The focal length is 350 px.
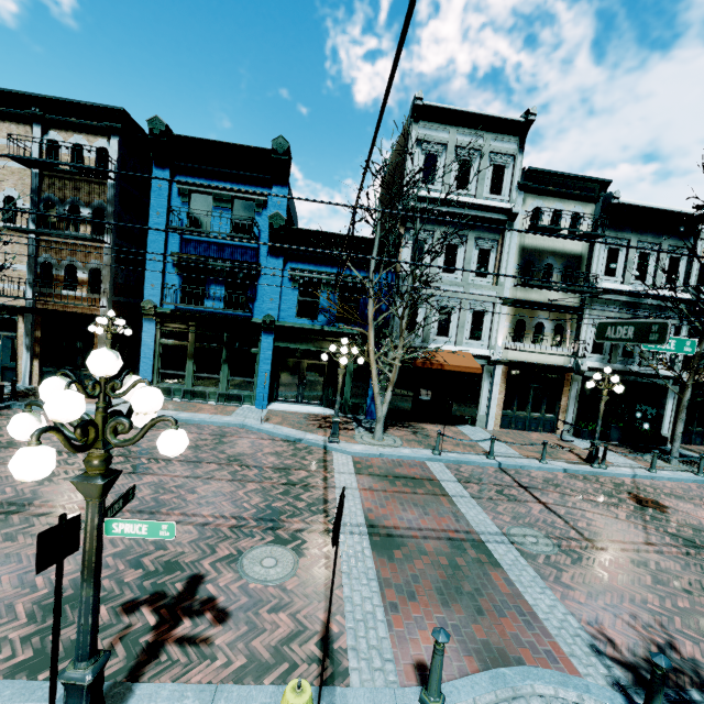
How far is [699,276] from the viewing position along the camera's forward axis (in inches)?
667

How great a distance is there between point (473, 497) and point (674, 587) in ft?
13.4

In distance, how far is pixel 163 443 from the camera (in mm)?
2918

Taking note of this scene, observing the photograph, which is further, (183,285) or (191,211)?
(191,211)

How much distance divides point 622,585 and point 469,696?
4.52 metres

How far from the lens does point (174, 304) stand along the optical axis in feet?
46.0

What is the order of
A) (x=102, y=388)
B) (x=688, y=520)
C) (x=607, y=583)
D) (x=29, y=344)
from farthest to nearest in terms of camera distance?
(x=29, y=344) → (x=688, y=520) → (x=607, y=583) → (x=102, y=388)

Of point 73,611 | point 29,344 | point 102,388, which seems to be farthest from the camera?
point 29,344

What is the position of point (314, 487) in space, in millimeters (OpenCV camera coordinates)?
(-986, 3531, 9148)

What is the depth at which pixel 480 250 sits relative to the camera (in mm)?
16797

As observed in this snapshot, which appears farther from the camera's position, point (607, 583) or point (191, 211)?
point (191, 211)

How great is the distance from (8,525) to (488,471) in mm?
12065

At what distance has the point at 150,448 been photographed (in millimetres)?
10461

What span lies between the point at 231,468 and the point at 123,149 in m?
14.8

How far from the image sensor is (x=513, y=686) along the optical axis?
4383 millimetres

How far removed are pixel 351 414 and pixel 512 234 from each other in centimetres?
1117

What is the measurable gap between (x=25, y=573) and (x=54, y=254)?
47.3ft

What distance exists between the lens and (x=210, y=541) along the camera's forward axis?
6.55 metres

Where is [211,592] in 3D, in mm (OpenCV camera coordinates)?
(-2143, 3673, 5379)

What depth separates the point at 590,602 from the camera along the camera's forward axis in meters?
6.10

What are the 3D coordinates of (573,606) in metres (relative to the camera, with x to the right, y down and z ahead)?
(3.75, 4.31, 5.95)

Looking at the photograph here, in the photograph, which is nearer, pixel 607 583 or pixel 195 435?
pixel 607 583

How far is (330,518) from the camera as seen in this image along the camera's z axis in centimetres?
779
